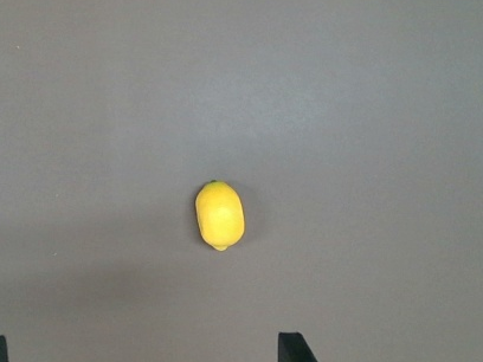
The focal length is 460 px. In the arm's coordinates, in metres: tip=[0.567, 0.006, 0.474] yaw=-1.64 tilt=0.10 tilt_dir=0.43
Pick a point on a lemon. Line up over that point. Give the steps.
Lemon: pixel (219, 204)
Spot straight below the gripper: (178, 207)
Gap right in the picture ≈ 0.055 m
Gap up in the picture ≈ 0.009 m
Picture right, in the arm's axes = (cos(yaw), sin(yaw)) = (cos(-1.64), sin(-1.64)) = (-0.069, -0.998)
Picture up, in the arm's axes = (-sin(yaw), cos(yaw)) = (0.998, -0.069)
Move = gap right × picture right + gap up × picture up = 0.055 × (-0.069, -0.998) + 0.009 × (0.998, -0.069) = (0.005, -0.056) m
New position = tip + move = (0.567, 0.006) + (0.005, -0.056) = (0.572, -0.050) m
Length of the move = √(0.005² + (-0.056)²) = 0.056 m
Already lined up (within 0.02 m)? 0.056 ≥ 0.02, so no
